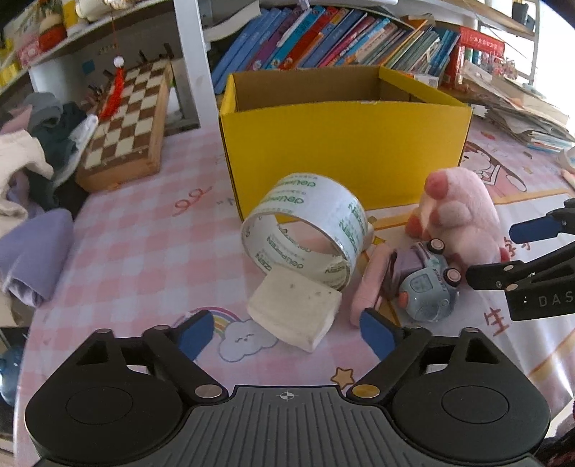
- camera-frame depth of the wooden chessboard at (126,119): 0.348m
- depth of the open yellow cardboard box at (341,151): 0.212m
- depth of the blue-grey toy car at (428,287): 0.162m
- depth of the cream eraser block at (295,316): 0.165m
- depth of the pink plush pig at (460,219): 0.169m
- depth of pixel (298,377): 0.164m
